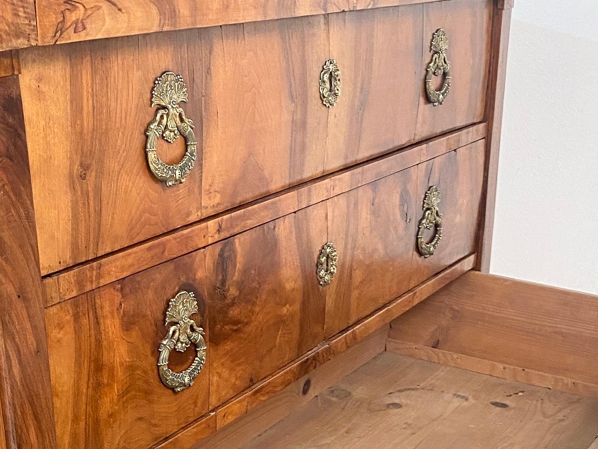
How long is the brass ring pull at (170, 128) in reality?
A: 0.1 meters
B: 0.2 meters
A
Estimate depth: the brass ring pull at (170, 128).
A: 3.5 meters
B: 0.4 meters
C: 0.8 meters
D: 1.7 meters
D
